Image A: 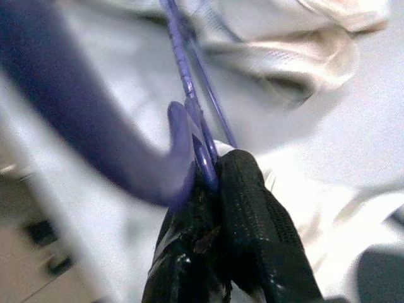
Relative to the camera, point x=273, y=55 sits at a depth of 168 millimetres.
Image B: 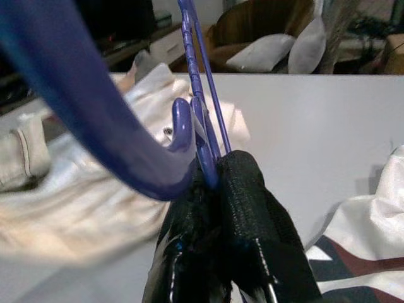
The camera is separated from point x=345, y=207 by 293 millimetres.
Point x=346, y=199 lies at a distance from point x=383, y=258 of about 89 millimetres.
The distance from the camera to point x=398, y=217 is 294 millimetres.
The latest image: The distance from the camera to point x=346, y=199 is 329 millimetres.
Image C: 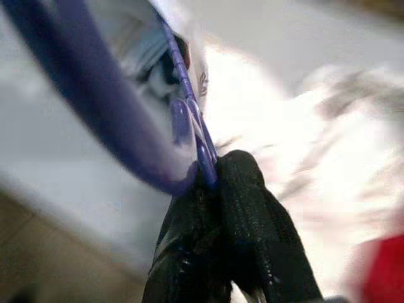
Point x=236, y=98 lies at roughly 306 millimetres from the camera.
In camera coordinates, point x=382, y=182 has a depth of 292 millimetres.
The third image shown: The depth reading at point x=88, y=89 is 108 millimetres.
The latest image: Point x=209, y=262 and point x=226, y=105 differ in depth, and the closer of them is point x=209, y=262.
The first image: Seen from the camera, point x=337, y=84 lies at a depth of 185 millimetres.
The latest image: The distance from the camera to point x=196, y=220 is 63 millimetres.
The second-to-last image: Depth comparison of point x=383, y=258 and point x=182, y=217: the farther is point x=383, y=258.
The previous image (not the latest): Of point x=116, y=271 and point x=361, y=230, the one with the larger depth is point x=361, y=230.
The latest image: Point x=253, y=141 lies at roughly 300 millimetres from the camera.
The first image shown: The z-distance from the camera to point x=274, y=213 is 63 millimetres.
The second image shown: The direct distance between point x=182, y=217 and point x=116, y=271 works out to 209 millimetres.
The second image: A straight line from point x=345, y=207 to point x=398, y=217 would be 63 millimetres long.
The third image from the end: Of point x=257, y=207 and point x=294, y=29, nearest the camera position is point x=257, y=207.
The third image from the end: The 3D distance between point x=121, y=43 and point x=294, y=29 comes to 125 millimetres.
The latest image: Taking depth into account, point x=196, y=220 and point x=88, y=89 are 77 millimetres apart.
